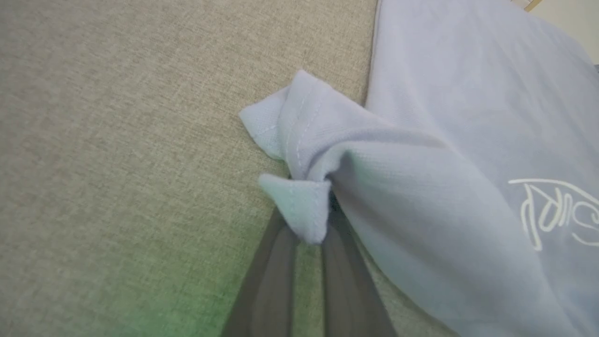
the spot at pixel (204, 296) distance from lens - 3.3 inches
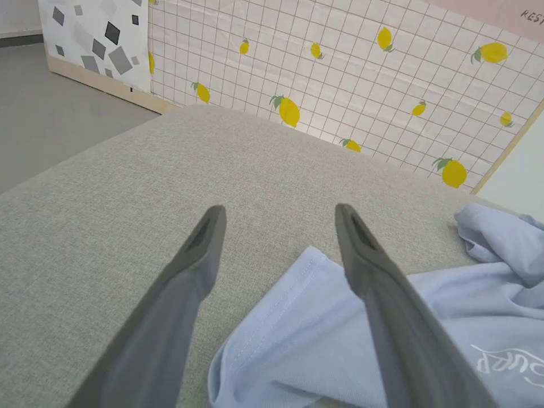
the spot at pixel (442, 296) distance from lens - 9.3 inches
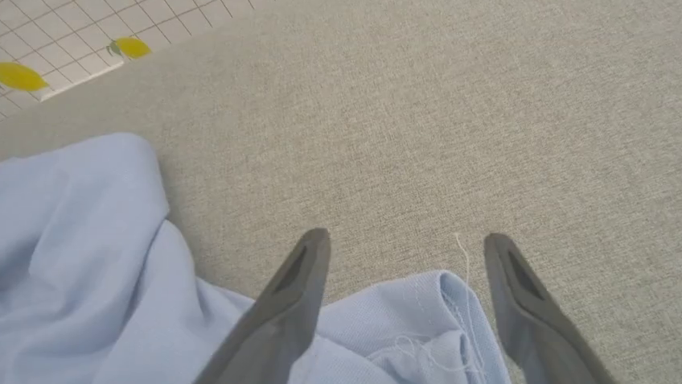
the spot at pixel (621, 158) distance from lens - 7.1 inches
